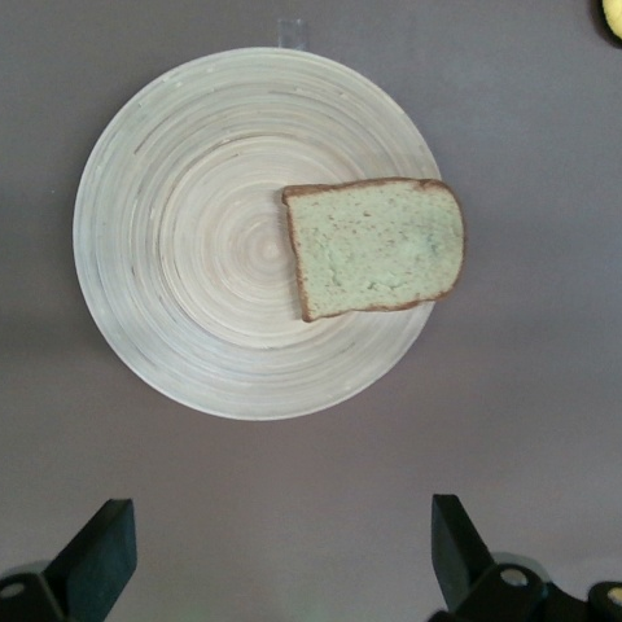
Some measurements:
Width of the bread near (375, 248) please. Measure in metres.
about 0.141 m

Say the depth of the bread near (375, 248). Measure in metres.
about 0.421 m

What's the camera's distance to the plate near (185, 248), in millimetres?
about 419 mm

